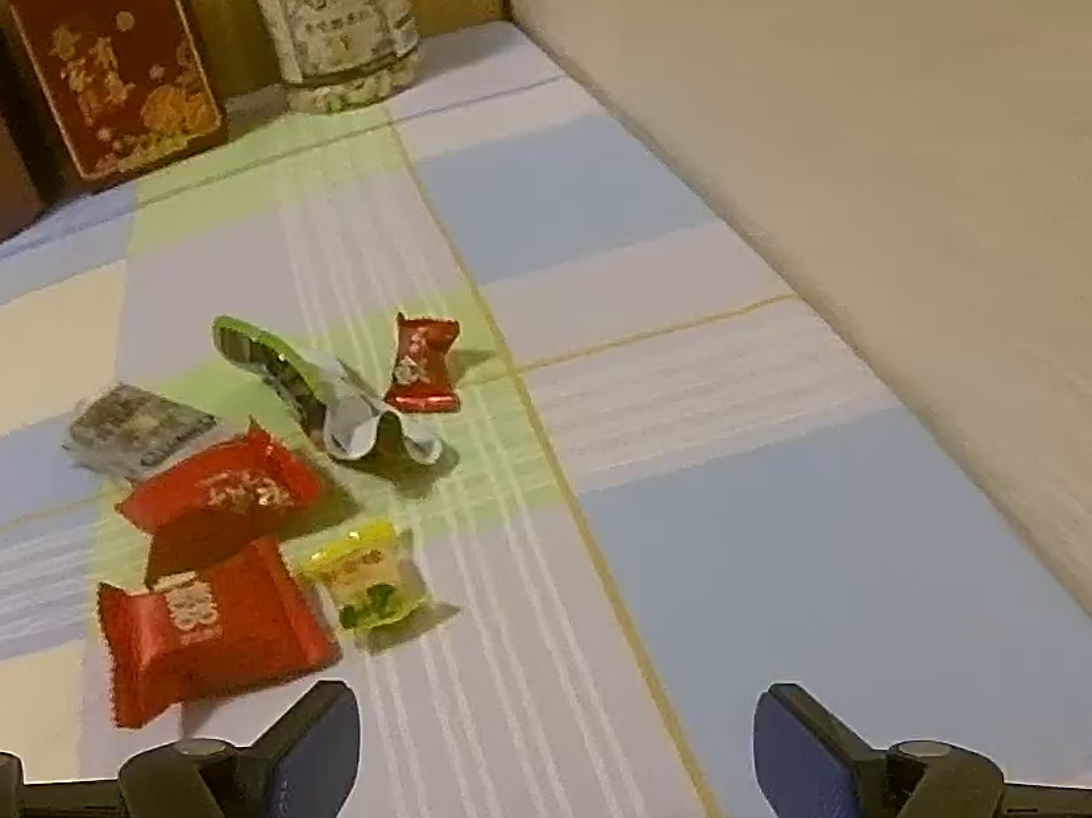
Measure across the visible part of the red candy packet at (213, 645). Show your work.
Real size ≈ 3.8 cm
Opposite edges: (190, 574), (229, 693)
Size in pixels = √((229 - 190)² + (693 - 574)²) = 125 px
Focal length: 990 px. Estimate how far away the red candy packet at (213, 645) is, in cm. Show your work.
Distance = focal length × real size / size in pixels = 990 × 3.8 / 125 = 30.1 cm
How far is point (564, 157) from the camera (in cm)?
51.3
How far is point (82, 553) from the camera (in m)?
0.346
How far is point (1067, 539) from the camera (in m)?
0.260
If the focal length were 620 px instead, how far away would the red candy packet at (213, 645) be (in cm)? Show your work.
Distance = focal length × real size / size in pixels = 620 × 3.8 / 125 = 18.8 cm
